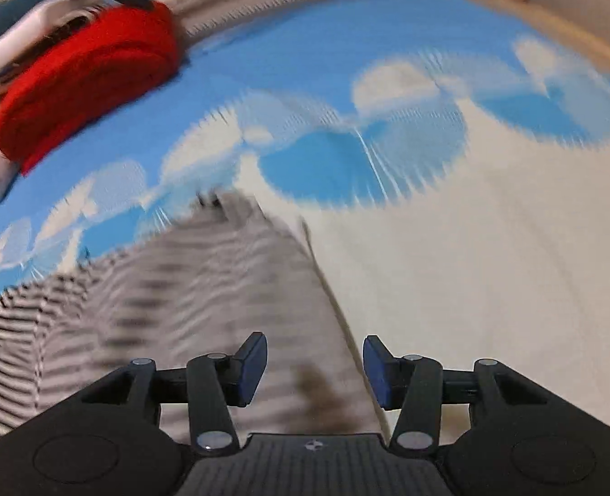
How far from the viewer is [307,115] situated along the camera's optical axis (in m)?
0.44

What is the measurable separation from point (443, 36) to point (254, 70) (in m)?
0.38

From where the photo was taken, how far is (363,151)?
367 millimetres

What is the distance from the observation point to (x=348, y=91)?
1.512ft

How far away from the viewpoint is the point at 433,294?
247mm

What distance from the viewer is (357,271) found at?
0.908ft

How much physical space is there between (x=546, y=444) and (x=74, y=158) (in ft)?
2.90

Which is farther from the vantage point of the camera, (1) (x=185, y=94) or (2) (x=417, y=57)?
(1) (x=185, y=94)

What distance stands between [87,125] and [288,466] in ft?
3.32

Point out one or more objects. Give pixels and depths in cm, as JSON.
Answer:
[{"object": "red folded cloth", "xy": [87, 80], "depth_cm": 63.3}]

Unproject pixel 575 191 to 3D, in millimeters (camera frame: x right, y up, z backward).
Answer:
(273, 62, -261)

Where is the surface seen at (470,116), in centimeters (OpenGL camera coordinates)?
(20.3, 16.5, -36.2)

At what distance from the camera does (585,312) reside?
0.20 metres

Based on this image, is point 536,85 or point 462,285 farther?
point 536,85

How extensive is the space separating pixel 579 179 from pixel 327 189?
27.6 centimetres

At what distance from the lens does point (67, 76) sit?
1.948 ft

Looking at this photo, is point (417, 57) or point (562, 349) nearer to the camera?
point (562, 349)

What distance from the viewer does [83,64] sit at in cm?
59.2
